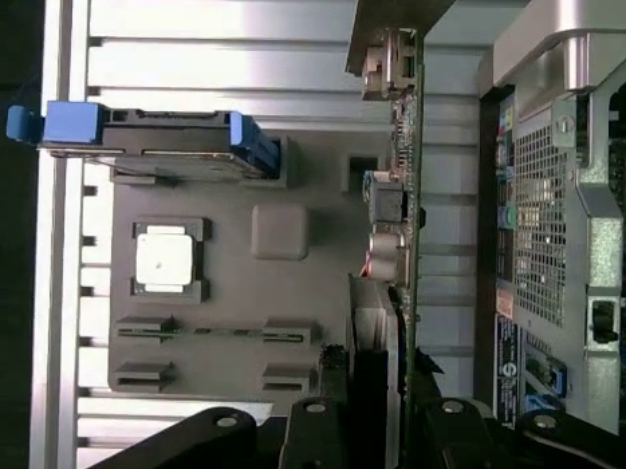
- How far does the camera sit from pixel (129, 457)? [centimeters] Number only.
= 9.0
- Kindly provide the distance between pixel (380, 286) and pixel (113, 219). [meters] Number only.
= 0.331
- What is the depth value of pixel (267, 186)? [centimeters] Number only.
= 37.9
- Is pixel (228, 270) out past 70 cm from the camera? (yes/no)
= no
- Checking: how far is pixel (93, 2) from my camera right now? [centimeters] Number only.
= 43.0
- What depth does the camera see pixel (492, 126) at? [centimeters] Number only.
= 38.7
